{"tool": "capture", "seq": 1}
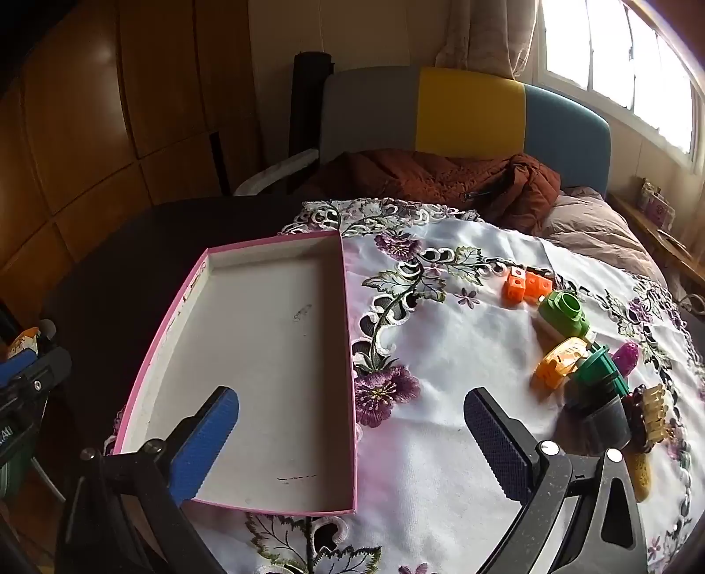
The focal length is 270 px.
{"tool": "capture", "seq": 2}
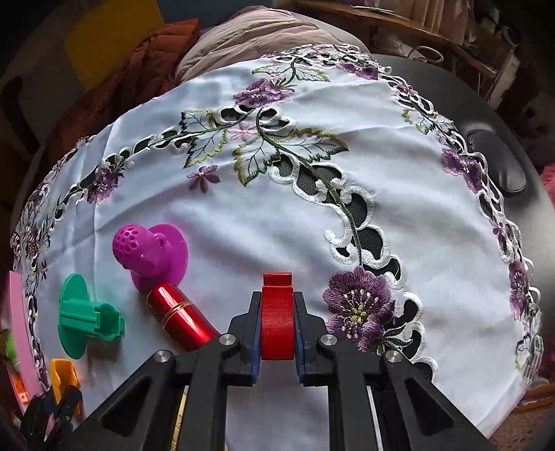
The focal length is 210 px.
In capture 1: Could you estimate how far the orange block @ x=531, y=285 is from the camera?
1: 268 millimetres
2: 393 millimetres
1
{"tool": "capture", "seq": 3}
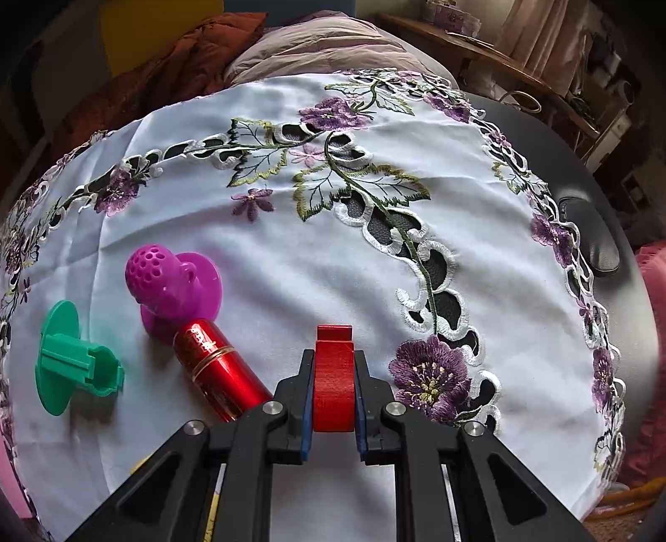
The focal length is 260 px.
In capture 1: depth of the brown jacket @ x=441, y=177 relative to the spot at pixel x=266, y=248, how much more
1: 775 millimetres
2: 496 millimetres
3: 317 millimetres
3
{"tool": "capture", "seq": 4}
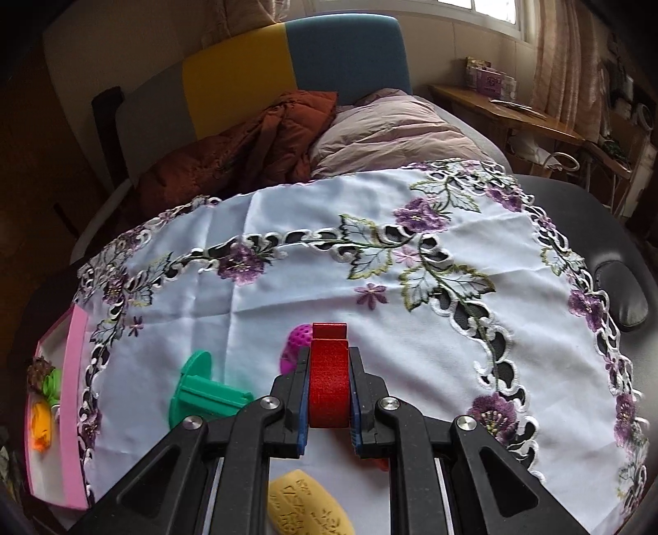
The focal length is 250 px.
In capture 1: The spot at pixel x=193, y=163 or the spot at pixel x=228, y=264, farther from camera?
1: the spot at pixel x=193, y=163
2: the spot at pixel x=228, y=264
1
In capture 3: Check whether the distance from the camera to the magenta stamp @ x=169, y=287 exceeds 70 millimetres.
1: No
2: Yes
2
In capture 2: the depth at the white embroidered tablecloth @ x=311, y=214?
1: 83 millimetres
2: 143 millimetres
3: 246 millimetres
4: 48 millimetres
2
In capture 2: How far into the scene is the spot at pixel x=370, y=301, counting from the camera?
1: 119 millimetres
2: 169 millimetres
1
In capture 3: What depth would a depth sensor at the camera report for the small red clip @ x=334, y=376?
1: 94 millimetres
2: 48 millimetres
1
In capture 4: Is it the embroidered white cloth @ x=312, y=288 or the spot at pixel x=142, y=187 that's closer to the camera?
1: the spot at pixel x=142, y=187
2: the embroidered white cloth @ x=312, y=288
2
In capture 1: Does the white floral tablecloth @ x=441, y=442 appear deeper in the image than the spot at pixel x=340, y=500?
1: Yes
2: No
1
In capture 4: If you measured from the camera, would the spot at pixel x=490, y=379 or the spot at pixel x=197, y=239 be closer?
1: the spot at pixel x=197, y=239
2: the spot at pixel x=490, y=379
2
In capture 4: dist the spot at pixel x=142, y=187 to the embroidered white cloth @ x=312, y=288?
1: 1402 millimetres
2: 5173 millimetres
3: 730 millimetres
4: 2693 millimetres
3
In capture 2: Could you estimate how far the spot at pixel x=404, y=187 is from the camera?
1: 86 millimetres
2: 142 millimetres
2
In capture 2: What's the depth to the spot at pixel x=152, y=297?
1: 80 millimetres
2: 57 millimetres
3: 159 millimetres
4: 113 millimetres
4
